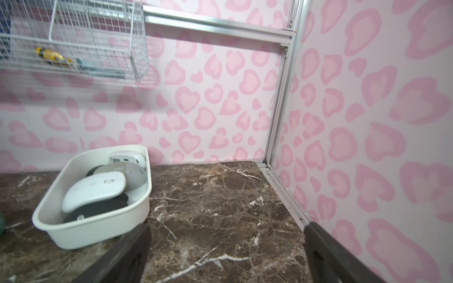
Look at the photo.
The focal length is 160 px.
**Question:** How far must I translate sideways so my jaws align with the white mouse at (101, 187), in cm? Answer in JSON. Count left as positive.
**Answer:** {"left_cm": 24.2}

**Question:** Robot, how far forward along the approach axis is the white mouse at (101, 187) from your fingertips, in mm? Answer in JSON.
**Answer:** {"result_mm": 175}

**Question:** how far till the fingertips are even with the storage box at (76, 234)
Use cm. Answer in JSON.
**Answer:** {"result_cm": 9.6}

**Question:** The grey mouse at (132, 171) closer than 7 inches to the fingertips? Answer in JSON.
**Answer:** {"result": false}

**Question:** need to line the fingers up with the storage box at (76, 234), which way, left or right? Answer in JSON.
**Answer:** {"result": "left"}

